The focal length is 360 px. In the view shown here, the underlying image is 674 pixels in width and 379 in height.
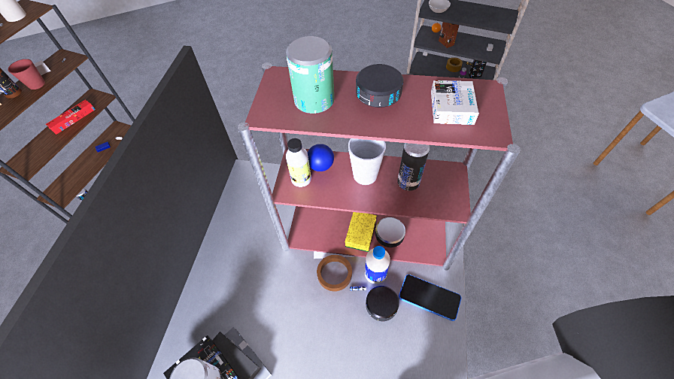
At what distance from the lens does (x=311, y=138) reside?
2381 mm

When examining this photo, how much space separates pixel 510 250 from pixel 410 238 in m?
1.109

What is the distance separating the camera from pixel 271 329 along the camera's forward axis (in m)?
0.931

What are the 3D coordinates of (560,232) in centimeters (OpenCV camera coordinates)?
(120.7, 23.3, 194.5)

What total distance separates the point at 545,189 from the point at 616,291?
2.030ft

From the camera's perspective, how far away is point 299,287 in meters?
0.990

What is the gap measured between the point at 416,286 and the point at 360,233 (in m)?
0.208

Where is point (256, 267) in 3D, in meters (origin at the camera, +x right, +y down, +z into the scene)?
(-0.230, 0.222, 1.027)

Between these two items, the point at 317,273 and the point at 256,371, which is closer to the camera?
the point at 256,371

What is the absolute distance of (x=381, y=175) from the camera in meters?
0.875

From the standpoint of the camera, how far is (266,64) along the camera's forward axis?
2.397ft

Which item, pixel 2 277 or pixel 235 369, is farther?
pixel 2 277

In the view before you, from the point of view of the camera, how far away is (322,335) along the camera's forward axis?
3.013 ft

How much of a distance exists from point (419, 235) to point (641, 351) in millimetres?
796

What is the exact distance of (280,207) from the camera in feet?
3.730

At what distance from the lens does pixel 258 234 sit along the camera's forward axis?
1.086 m

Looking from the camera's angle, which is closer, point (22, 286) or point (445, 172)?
point (445, 172)
